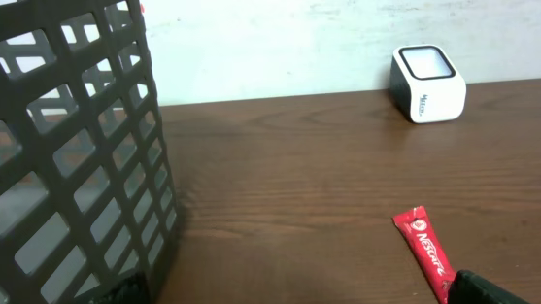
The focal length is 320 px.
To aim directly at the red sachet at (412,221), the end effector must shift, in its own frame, down.
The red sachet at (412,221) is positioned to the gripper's right.
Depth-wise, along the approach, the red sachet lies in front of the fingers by 19 centimetres.
